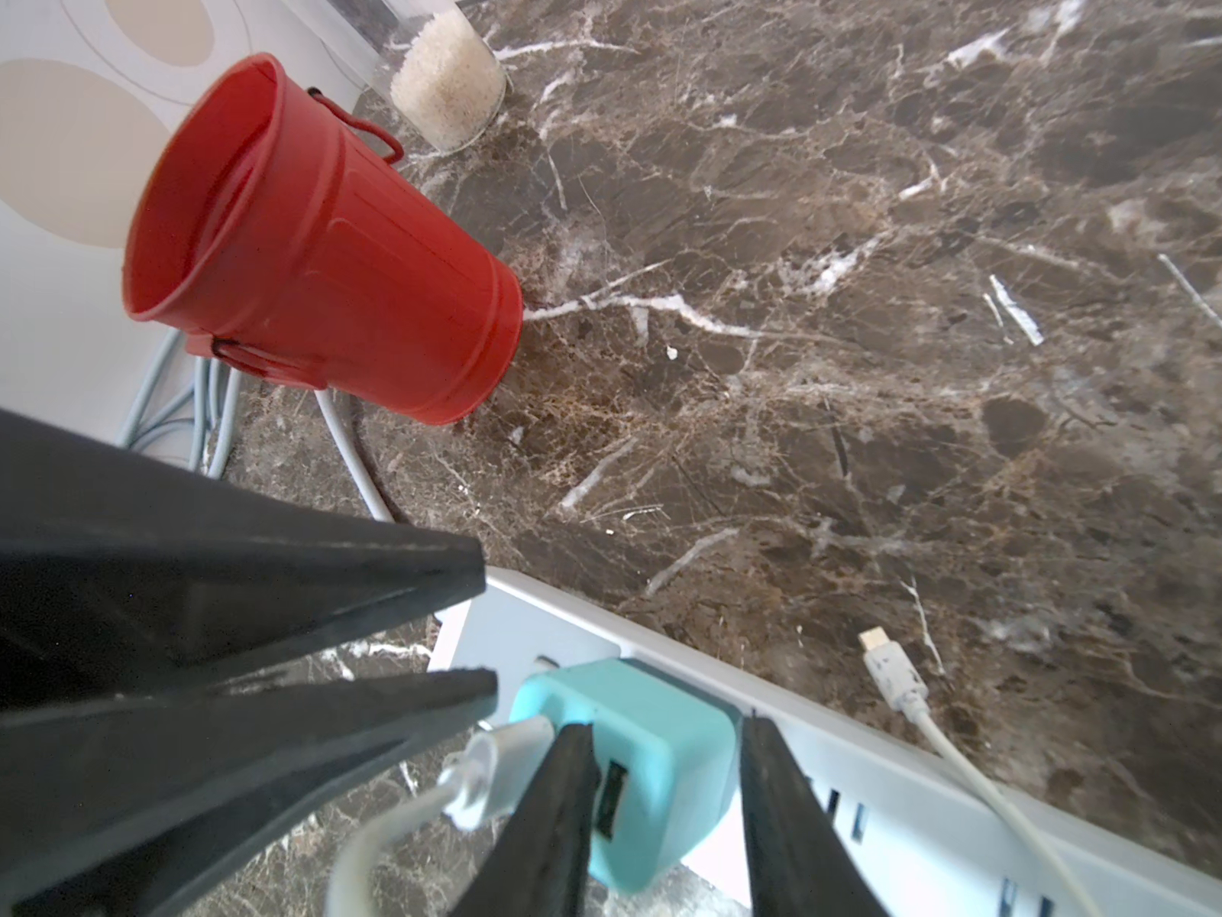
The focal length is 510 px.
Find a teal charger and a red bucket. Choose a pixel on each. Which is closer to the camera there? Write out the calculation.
Teal charger: pixel (663, 737), depth ≈ 9.8 cm
Red bucket: pixel (316, 278), depth ≈ 17.9 cm
Depths: 9.8 < 17.9
Closer: teal charger
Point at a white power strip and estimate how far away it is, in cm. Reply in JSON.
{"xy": [932, 848], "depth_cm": 11.2}
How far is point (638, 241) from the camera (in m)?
0.237
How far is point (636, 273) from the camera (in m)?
0.233
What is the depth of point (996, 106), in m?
0.180
